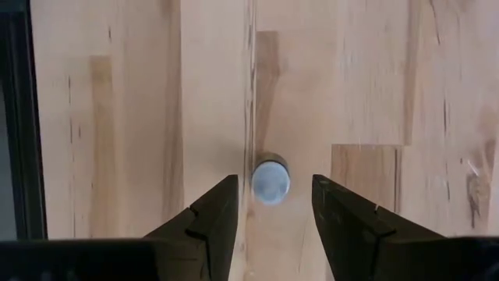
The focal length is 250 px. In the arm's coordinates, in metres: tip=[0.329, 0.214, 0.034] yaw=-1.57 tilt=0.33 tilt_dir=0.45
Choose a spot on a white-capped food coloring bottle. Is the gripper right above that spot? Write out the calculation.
White-capped food coloring bottle: pixel (270, 179)
Spot straight below the gripper: (277, 182)
Offset right in the image ≈ -0.003 m
Offset up in the image ≈ 0.001 m
Image right, in the arm's axes = (cos(yaw), sin(yaw)) = (cos(-1.57), sin(-1.57)) = (0.001, -1.000)
Image up, in the arm's axes = (-sin(yaw), cos(yaw)) = (1.000, 0.001)
Move = offset right × image right + offset up × image up = -0.003 × (0.001, -1.000) + 0.001 × (1.000, 0.001) = (0.001, 0.003) m
Target = tip + move = (0.329, 0.214) + (0.001, 0.003) = (0.330, 0.217) m
Length of the move = √(0.001² + 0.003²) = 0.003 m
Lined up (within 0.02 m)? 0.003 < 0.02, so yes
